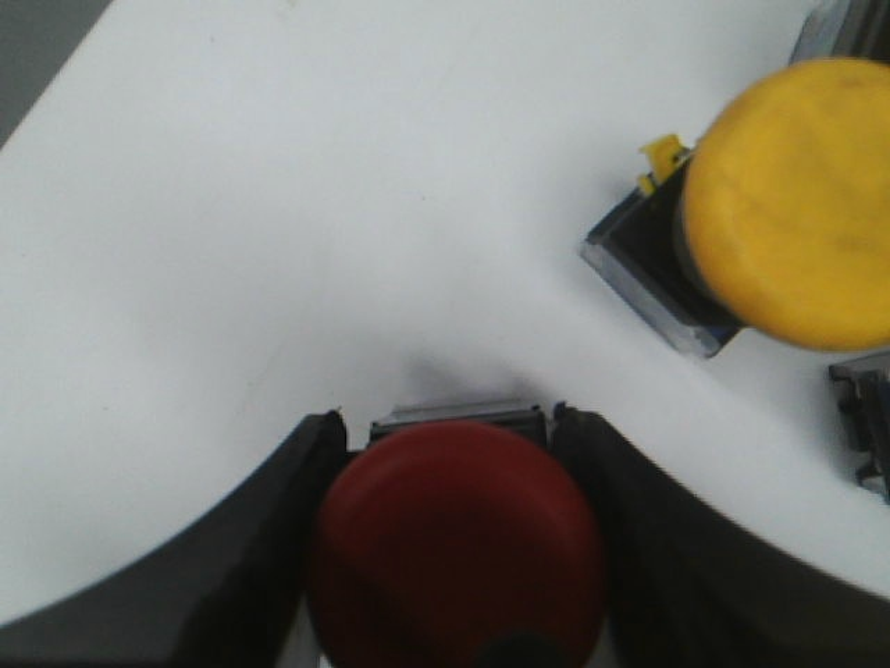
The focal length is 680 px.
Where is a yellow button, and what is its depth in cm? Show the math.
Pixel: (786, 195)
Edge pixels: (786, 70), (786, 340)
Span in the image = 340 - 70 = 270 px
Physical span: about 3.5 cm
Distance = focal length * physical span / span in the image = 680 * 3.5 / 270 = 8.8 cm
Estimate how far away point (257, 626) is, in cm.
6.4
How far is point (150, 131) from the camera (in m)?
0.166
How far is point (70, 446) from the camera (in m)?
0.163
